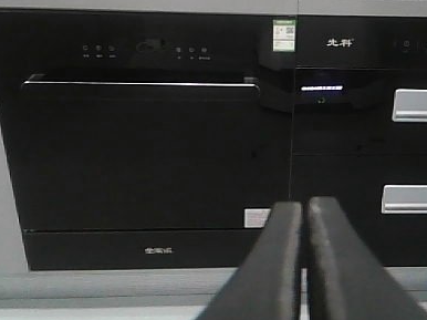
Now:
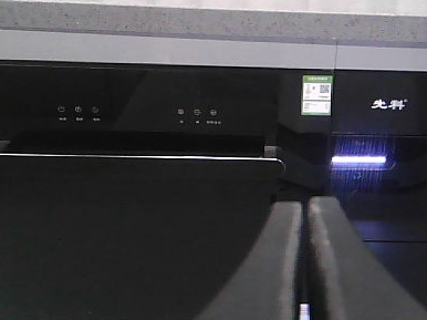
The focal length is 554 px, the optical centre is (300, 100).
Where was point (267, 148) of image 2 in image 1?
[246, 79]
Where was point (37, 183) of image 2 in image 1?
[65, 108]
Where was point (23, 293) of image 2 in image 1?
[52, 203]
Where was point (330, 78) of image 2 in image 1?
[294, 21]
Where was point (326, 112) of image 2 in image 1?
[292, 49]
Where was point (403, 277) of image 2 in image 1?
[356, 185]
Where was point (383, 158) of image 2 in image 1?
[340, 86]
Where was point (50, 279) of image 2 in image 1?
[74, 190]
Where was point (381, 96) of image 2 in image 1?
[333, 36]
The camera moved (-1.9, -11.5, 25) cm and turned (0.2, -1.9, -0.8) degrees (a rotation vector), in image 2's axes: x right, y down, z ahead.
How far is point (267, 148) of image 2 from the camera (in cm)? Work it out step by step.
Same point in image 1: (246, 79)
Lens distortion: small
With the camera's turn undone = (246, 79) rotated by (-0.2, 1.9, 0.8) degrees = (265, 80)
Shift in y = 80 - 148 = -68 px
Pixels from centre = 80 - 100 = -20 px
Depth = (focal length · move down - pixels from centre · move ahead) / shift = (554 · (-11.5) - (-20) · 25) / (-68) = (-6371 - (-500)) / (-68) = -5871 / (-68) = 86.3 cm
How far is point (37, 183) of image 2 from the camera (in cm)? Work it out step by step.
Same point in image 1: (65, 108)
Lens distortion: small
With the camera's turn undone = (65, 108) rotated by (-0.2, 1.9, 0.8) degrees = (86, 107)
Shift in y = 107 - 183 = -76 px
Pixels from centre = 107 - 100 = 7 px
Depth = (focal length · move down - pixels from centre · move ahead) / shift = (554 · (-11.5) - 7 · 25) / (-76) = (-6371 - 175) / (-76) = -6546 / (-76) = 86.1 cm
